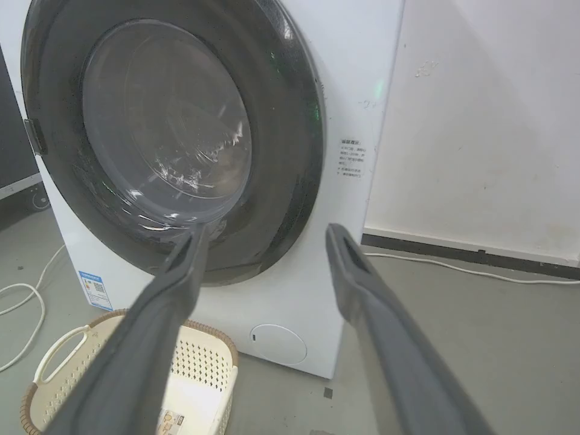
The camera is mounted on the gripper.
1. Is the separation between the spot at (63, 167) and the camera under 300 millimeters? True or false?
False
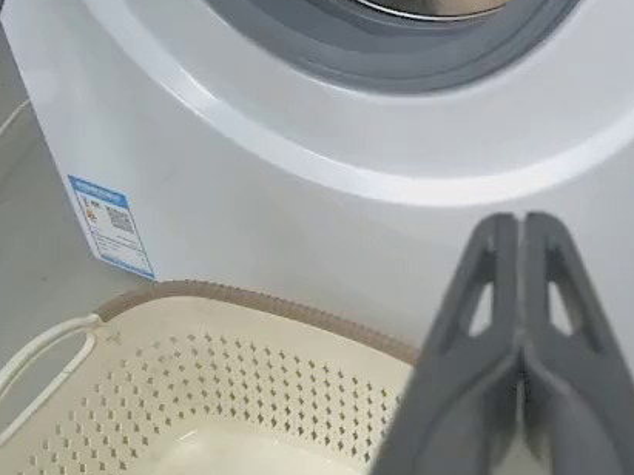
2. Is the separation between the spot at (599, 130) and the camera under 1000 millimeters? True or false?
True
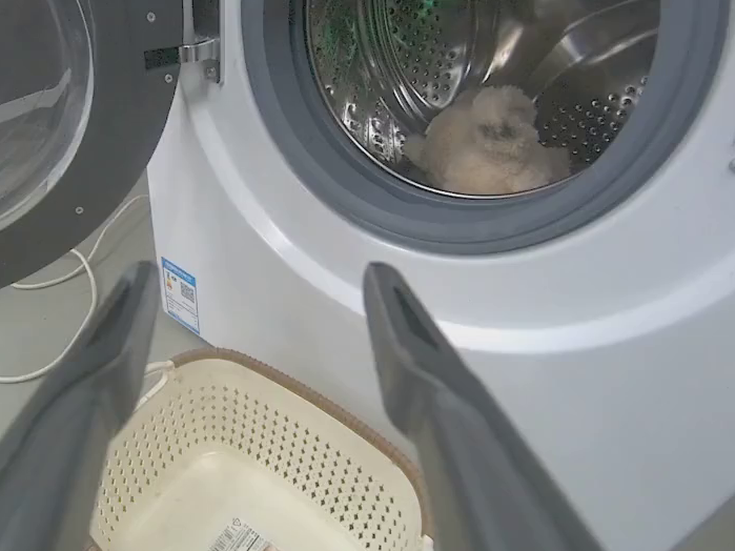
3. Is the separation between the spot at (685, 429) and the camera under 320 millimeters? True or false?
False
